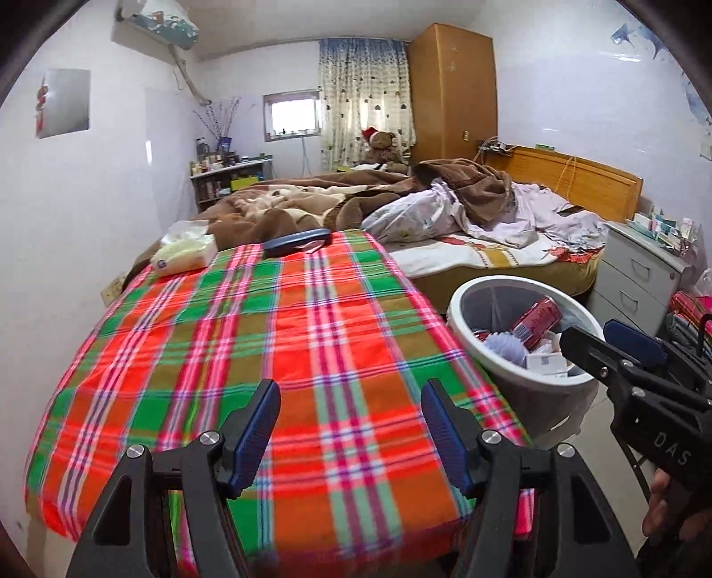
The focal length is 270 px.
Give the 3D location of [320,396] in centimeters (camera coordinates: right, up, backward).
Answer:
(-2.9, -7.6, -23.8)

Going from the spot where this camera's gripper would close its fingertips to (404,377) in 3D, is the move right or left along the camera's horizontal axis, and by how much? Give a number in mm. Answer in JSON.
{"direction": "right", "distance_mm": 49}

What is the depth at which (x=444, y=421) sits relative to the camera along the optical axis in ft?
0.271

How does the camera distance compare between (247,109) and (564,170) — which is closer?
(564,170)

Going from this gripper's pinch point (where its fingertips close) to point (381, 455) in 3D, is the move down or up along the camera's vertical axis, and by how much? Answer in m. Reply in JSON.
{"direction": "down", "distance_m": 0.074}

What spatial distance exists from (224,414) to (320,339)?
5.31 inches

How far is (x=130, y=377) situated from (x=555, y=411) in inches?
20.48

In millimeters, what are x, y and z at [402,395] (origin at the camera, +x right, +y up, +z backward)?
(44, -74, -235)

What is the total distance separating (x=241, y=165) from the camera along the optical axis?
2.018 m

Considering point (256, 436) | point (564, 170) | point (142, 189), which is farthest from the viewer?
point (142, 189)

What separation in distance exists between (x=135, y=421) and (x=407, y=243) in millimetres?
820

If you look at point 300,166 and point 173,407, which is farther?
point 300,166

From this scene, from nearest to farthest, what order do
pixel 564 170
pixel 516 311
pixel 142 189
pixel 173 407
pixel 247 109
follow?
pixel 173 407 < pixel 516 311 < pixel 564 170 < pixel 142 189 < pixel 247 109

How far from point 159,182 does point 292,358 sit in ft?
6.644

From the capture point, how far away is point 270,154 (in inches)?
91.70

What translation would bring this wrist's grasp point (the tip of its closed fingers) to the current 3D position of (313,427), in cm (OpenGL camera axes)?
(-3.3, -6.0, -8.1)

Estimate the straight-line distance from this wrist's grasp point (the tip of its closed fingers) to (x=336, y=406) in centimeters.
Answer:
11.1

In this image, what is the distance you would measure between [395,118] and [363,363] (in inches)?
110.45

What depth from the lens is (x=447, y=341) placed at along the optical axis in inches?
11.44

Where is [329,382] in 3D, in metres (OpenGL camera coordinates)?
(-0.022, -0.066, -0.253)

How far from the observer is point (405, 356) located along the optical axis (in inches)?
10.96

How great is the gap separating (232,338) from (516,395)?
33.2 cm

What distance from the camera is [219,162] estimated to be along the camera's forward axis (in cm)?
203.3

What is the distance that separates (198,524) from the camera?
41mm

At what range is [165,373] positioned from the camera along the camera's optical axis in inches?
10.21

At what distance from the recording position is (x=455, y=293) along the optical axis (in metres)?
0.360

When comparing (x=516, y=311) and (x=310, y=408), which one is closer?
(x=310, y=408)
